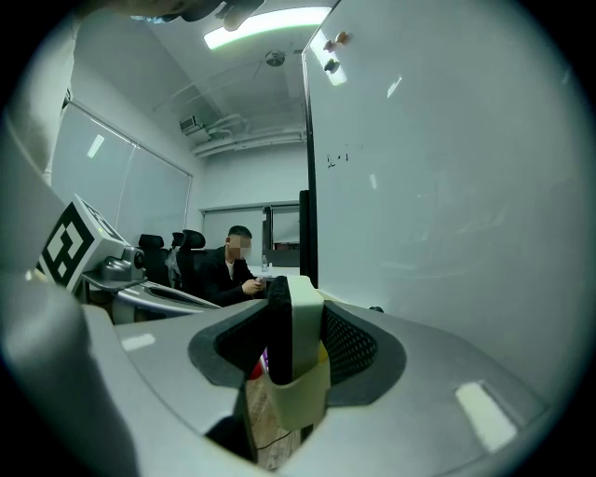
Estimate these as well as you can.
0.21 meters: is the eraser seen at x=291, y=335 farther than that from the camera?
Options: No | Yes
Answer:
No
Estimate the real-world distance between pixel x=381, y=234 and the eraser seen at x=291, y=335.
Options: 0.54 meters | 0.24 meters | 0.11 meters
Answer:
0.11 meters
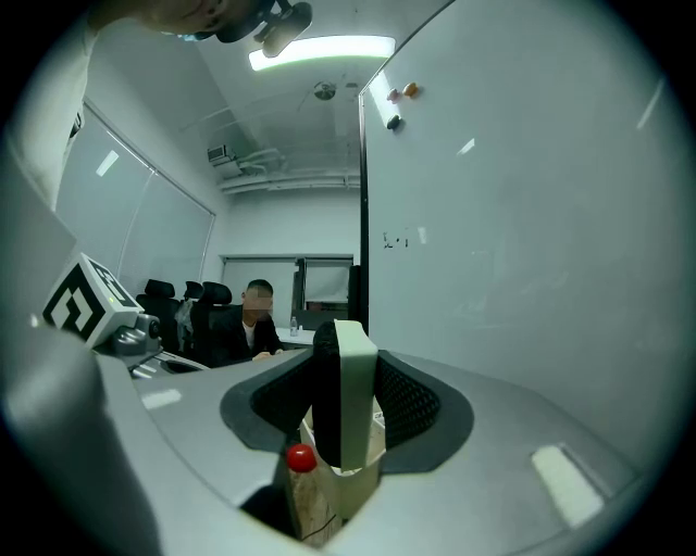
0.046 meters: is the eraser seen at x=351, y=396 farther than that from the camera?
Options: Yes | No
Answer:
Yes
Estimate the real-world distance between pixel x=261, y=202 and the eraser seen at x=351, y=396.
Options: 3.01 meters | 4.84 meters
Answer:
3.01 meters
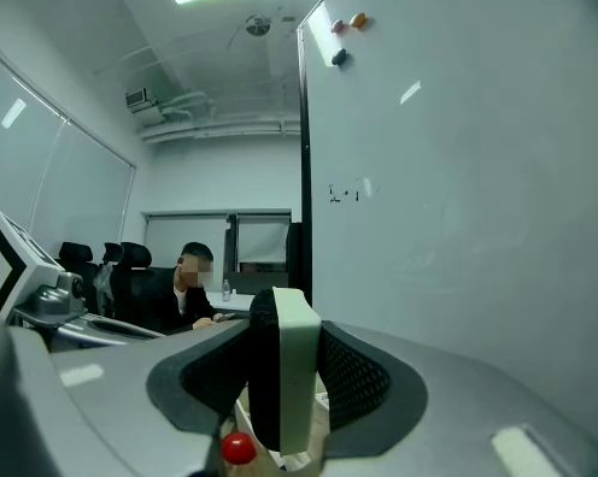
0.037 meters: is the eraser seen at x=286, y=372 farther than that from the camera?
Options: No | Yes
Answer:
Yes
Estimate the real-world distance between pixel x=393, y=204 and the eraser seen at x=286, y=372.
Options: 0.24 meters | 0.15 meters
Answer:
0.15 meters
